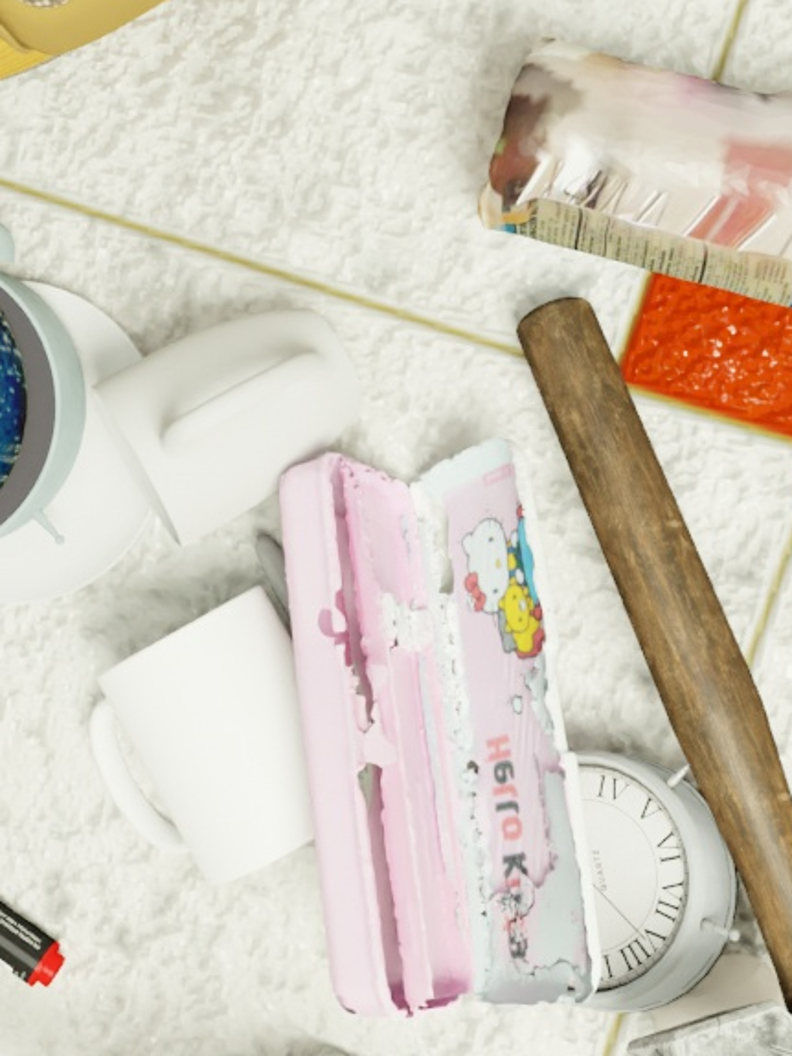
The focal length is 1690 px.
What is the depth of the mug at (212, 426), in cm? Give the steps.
Endpoints: (139, 467), (348, 356)
Real size ≈ 8.9 cm
Size in the image = √((348 − 139)² + (467 − 356)²) = 237 px
Depth = focal length × real size / size in the image = 1690 × 8.9 / 237 = 63.5 cm
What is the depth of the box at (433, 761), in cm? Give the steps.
Endpoints: (342, 454), (411, 1014)
Real size ≈ 20.4 cm
Size in the image = √((411 − 342)² + (1014 − 454)²) = 564 px
Depth = focal length × real size / size in the image = 1690 × 20.4 / 564 = 61.1 cm
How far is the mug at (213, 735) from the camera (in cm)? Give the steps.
Endpoints: (161, 638), (281, 860)
Real size ≈ 9.9 cm
Size in the image = √((281 − 161)² + (860 − 638)²) = 252 px
Depth = focal length × real size / size in the image = 1690 × 9.9 / 252 = 66.4 cm
